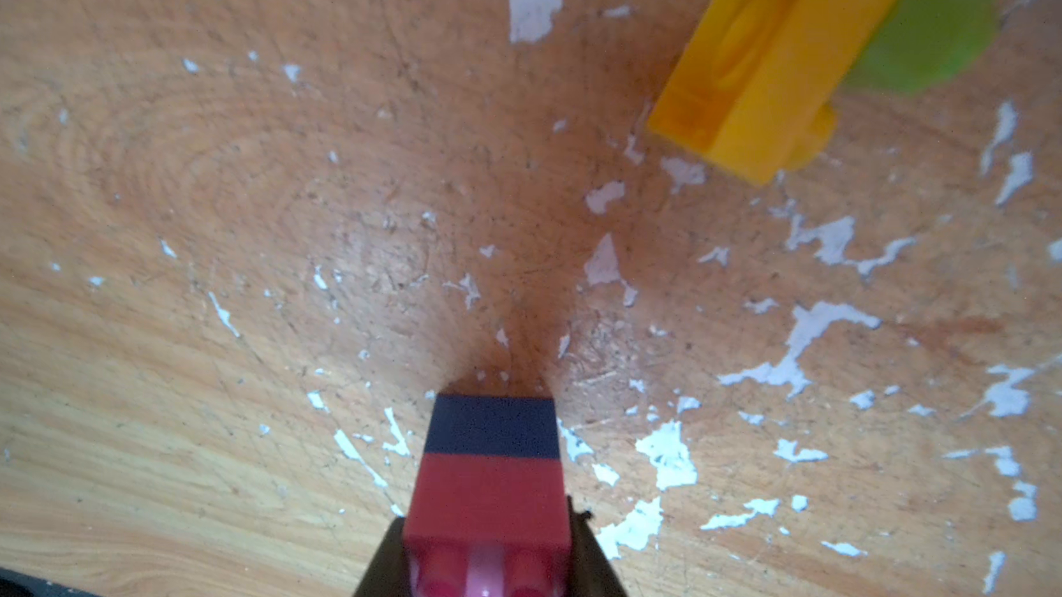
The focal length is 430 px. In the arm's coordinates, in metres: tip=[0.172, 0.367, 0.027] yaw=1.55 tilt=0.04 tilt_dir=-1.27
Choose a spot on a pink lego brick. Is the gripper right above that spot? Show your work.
Pink lego brick: pixel (489, 517)
Going straight down, the gripper lands at: (492, 540)
Offset right in the picture ~ 0.000 m
Offset up in the picture ~ 0.020 m
Picture right, in the arm's axes = (cos(yaw), sin(yaw)) = (cos(1.55), sin(1.55)) = (0.021, 1.000)
Picture up, in the arm's axes = (-sin(yaw), cos(yaw)) = (-1.000, 0.021)
Move = offset right * picture right + offset up * picture up = 0.000 * (0.021, 1.000) + 0.020 * (-1.000, 0.021) = (-0.020, 0.000) m
New position = tip + move = (0.172, 0.367) + (-0.020, 0.000) = (0.152, 0.367) m
Distance to move = sqrt((-0.020)**2 + 0.000**2) = 0.02000 m
Lined up (within 0.02 m)? 0.02000 >= 0.02, so no
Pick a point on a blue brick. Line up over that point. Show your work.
Blue brick: pixel (490, 426)
Going straight down, the gripper lands at: (492, 540)
Offset right in the picture ~ -0.001 m
Offset up in the picture ~ 0.022 m
Picture right, in the arm's axes = (cos(yaw), sin(yaw)) = (cos(1.55), sin(1.55)) = (0.021, 1.000)
Picture up, in the arm's axes = (-sin(yaw), cos(yaw)) = (-1.000, 0.021)
Move = offset right * picture right + offset up * picture up = -0.001 * (0.021, 1.000) + 0.022 * (-1.000, 0.021) = (-0.022, -0.001) m
New position = tip + move = (0.172, 0.367) + (-0.022, -0.001) = (0.150, 0.366) m
Distance to move = sqrt((-0.022)**2 + (-0.001)**2) = 0.022 m
Lined up before the move (within 0.02 m)? 0.022 >= 0.02, so no
